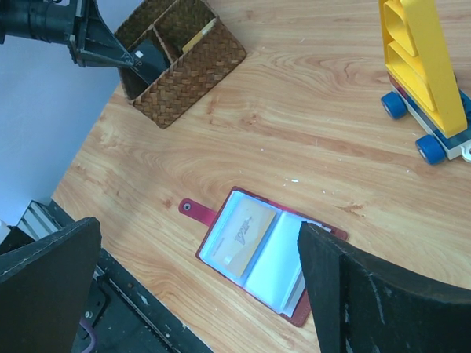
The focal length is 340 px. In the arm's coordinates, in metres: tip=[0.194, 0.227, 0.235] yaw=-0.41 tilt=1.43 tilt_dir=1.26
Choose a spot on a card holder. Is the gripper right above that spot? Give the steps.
Card holder: at (247, 249)
Where the gripper would land: (344, 305)
Gap right in the image ≈ -0.091 m
Gap up in the image ≈ 0.068 m
Image right, in the arm's axes = (cos(yaw), sin(yaw)) = (cos(-0.41), sin(-0.41)) = (0.917, -0.399)
Image up, in the arm's axes = (-sin(yaw), cos(yaw)) = (0.399, 0.917)
Move = gap right * image right + gap up * image up = -0.091 * (0.917, -0.399) + 0.068 * (0.399, 0.917) = (-0.056, 0.099) m
Goal = tip + move = (0.194, 0.227) + (-0.056, 0.099) = (0.138, 0.326) m
Distance to move = sqrt((-0.056)^2 + 0.099^2) = 0.114 m
Lined up (within 0.02 m)? 0.114 >= 0.02, so no
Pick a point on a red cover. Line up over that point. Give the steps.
Red cover: at (192, 208)
Where the gripper would land: (344, 305)
Gap right in the image ≈ -0.169 m
Gap up in the image ≈ 0.139 m
Image right, in the arm's axes = (cos(yaw), sin(yaw)) = (cos(-0.41), sin(-0.41)) = (0.917, -0.399)
Image up, in the arm's axes = (-sin(yaw), cos(yaw)) = (0.399, 0.917)
Move = gap right * image right + gap up * image up = -0.169 * (0.917, -0.399) + 0.139 * (0.399, 0.917) = (-0.100, 0.195) m
Goal = tip + move = (0.194, 0.227) + (-0.100, 0.195) = (0.094, 0.422) m
Distance to move = sqrt((-0.100)^2 + 0.195^2) = 0.219 m
Already lined up (within 0.02 m)? 0.219 >= 0.02, so no
